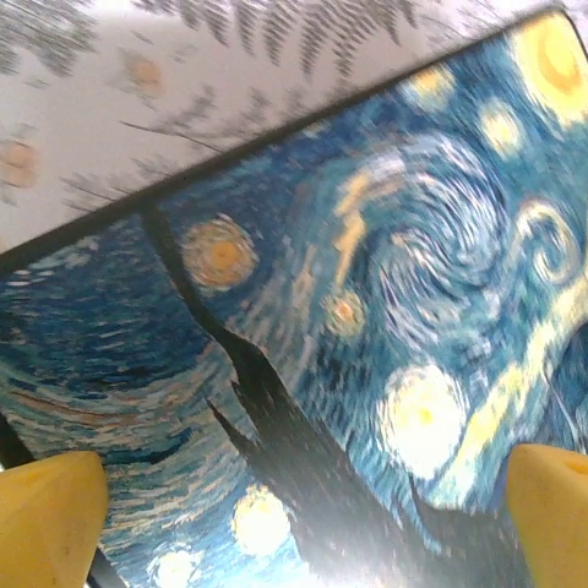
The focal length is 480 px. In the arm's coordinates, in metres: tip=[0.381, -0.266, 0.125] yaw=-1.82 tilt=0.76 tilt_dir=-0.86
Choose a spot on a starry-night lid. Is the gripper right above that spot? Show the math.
Starry-night lid: pixel (304, 343)
Spot straight below the gripper: (260, 452)
Error right in the image: about 0.012 m
Error up in the image: about 0.026 m
Image right, in the arm's axes = (cos(yaw), sin(yaw)) = (cos(-1.82), sin(-1.82)) = (-0.247, -0.969)
Image up, in the arm's axes = (-sin(yaw), cos(yaw)) = (0.969, -0.247)
Move = error right * image right + error up * image up = 0.012 * (-0.247, -0.969) + 0.026 * (0.969, -0.247) = (0.022, -0.018) m
Target = tip + move = (0.381, -0.266) + (0.022, -0.018) = (0.403, -0.284) m
Distance to move = sqrt(0.022^2 + (-0.018)^2) = 0.028 m
Lined up (within 0.02 m)? 0.028 >= 0.02, so no
